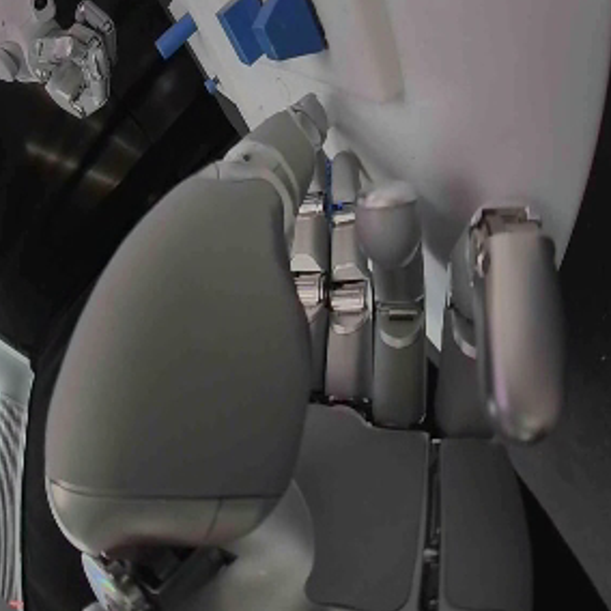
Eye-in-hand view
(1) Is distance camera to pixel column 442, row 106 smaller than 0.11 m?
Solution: yes
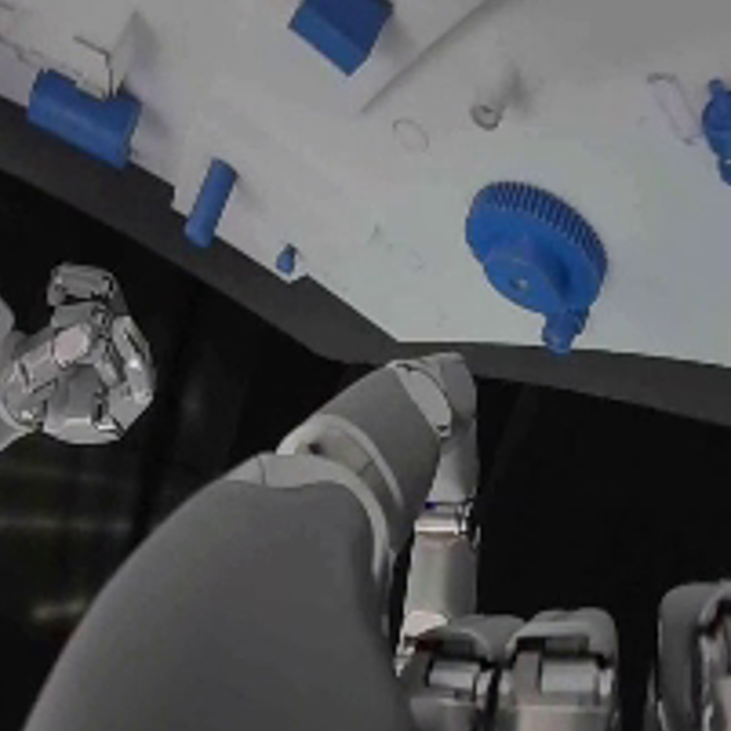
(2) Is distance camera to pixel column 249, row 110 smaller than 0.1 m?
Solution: no
